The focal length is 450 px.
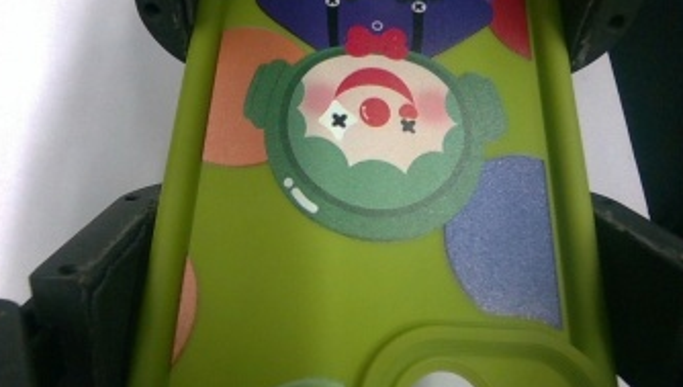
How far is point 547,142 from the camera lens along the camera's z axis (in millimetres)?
79

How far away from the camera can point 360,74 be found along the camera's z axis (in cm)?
8.0

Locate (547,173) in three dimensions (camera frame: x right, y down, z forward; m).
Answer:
(0.035, -0.004, 0.077)

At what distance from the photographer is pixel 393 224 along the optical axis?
7.4cm

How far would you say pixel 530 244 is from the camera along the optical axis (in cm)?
7.4

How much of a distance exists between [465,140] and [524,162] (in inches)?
0.42

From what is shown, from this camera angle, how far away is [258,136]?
7.7 cm

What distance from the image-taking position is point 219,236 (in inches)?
2.81

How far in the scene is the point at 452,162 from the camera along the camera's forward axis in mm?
77

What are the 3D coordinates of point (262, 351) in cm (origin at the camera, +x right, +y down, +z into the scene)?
(-1.2, 2.4, 6.7)

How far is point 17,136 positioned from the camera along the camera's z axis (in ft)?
0.52

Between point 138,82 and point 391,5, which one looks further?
point 138,82

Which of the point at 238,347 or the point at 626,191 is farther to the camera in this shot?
the point at 626,191

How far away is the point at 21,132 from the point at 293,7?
13.6 cm

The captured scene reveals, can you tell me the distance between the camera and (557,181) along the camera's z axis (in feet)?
0.25

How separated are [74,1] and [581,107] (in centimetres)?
21.3

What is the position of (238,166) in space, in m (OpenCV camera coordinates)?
(-0.018, -0.005, 0.075)

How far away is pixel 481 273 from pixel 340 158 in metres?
0.03

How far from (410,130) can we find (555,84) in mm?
28
